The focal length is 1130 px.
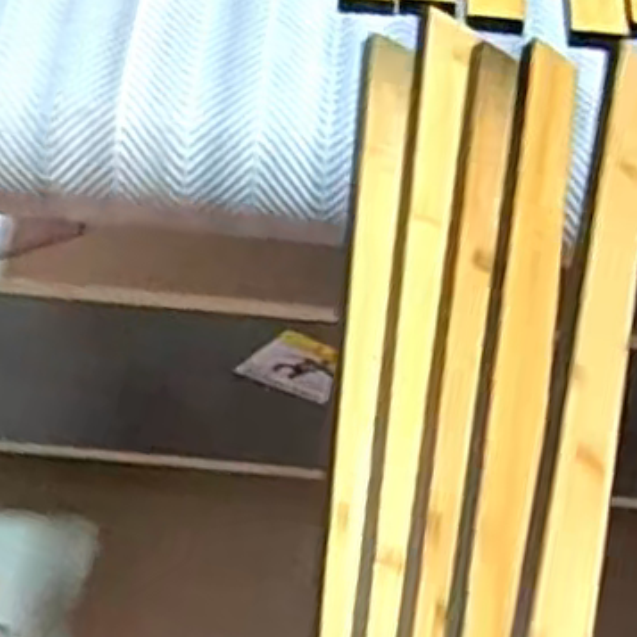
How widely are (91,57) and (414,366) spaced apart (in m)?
0.325

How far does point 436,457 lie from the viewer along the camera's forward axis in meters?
0.586

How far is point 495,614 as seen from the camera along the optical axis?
53.7 centimetres

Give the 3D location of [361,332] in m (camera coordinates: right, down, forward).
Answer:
(0.024, 0.008, 0.627)

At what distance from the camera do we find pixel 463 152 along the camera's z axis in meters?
0.693

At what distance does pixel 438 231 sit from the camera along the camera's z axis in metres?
0.662

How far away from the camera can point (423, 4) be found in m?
0.778

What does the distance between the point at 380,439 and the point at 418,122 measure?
0.718 ft

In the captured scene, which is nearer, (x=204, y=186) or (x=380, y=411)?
(x=380, y=411)

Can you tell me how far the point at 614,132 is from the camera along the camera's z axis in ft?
2.328

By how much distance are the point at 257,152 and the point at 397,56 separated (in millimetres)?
111

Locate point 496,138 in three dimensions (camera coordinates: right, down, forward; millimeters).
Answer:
(111, -112, 698)

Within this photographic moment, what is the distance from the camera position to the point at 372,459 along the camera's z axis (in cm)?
58.8

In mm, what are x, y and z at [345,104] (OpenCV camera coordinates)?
(18, -142, 741)

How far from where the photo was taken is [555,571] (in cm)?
55.1

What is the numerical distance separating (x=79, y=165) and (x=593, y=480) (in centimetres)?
38.5

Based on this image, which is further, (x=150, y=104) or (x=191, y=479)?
(x=191, y=479)

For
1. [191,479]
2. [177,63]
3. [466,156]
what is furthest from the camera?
[191,479]

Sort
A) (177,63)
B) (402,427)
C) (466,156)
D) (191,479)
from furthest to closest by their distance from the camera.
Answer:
(191,479) → (177,63) → (466,156) → (402,427)

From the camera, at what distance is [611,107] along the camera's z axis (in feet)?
2.343

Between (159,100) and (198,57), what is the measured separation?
44mm

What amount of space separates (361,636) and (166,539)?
95.5cm

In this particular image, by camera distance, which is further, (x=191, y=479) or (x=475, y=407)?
(x=191, y=479)
